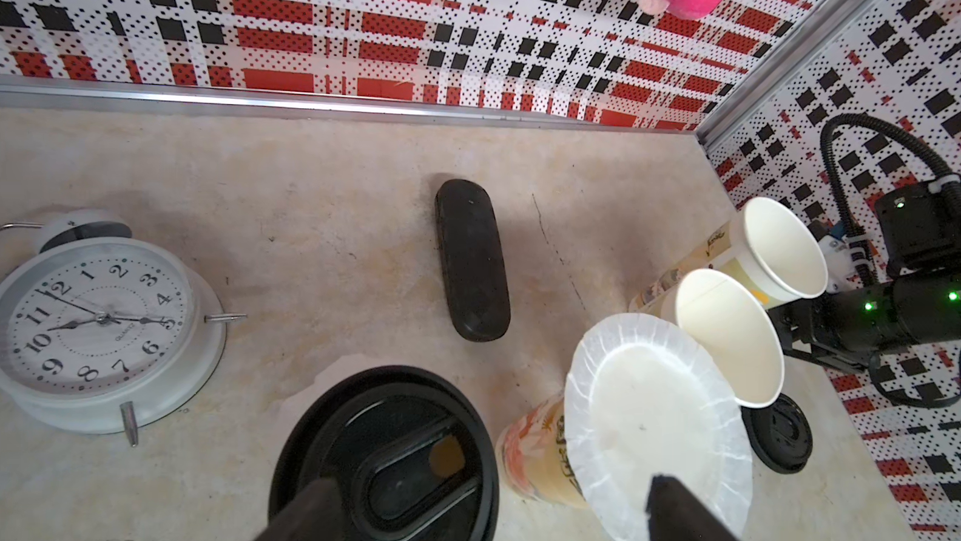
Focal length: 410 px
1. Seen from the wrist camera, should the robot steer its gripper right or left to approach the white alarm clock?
left
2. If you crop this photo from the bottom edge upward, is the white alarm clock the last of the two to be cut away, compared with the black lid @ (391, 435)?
yes
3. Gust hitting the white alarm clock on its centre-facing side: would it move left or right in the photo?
left
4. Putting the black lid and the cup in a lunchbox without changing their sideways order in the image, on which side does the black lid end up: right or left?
left
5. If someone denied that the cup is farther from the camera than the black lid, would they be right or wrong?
wrong
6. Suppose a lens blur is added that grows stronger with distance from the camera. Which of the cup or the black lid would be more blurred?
the cup
